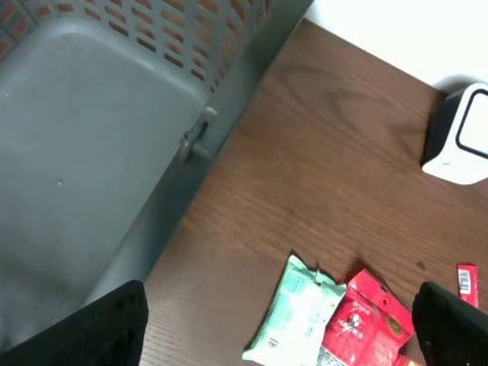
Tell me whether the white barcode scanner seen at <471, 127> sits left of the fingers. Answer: No.
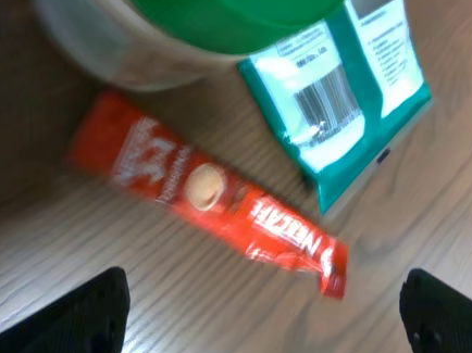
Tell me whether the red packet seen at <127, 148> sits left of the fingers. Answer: Yes.
